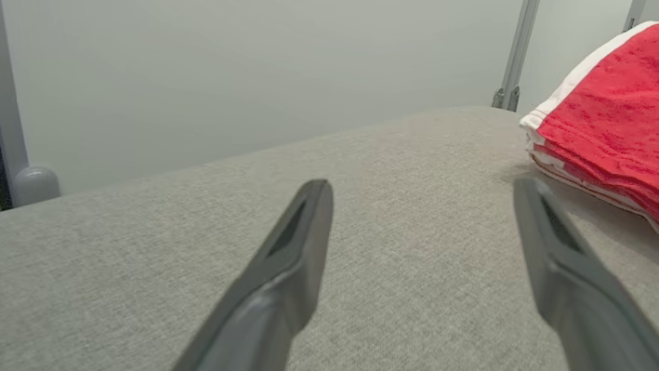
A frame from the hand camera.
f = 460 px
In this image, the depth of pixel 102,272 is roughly 234 mm.
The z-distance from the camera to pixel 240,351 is 70 mm.
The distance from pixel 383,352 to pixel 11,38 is 511 mm.
